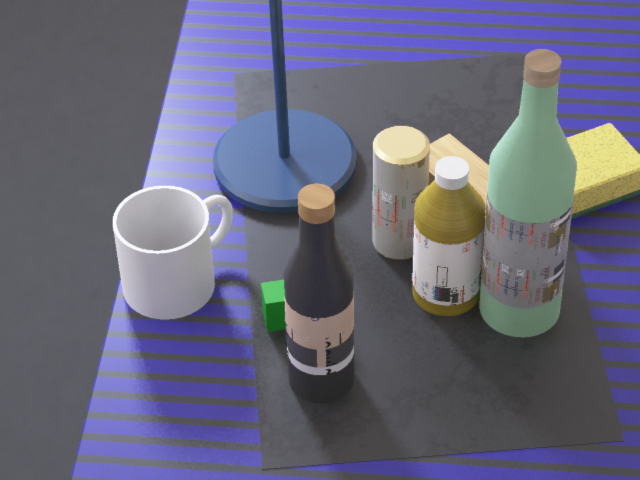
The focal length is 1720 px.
1. What is the depth value of the bottle @ (448, 241)?
5.1ft
2. In this picture, how far from the camera is the mug @ (171, 271)?
5.2ft
3. What distance is pixel (103, 449) from the camera at?
5.0ft
4. The can @ (398, 188) — depth?
5.2ft
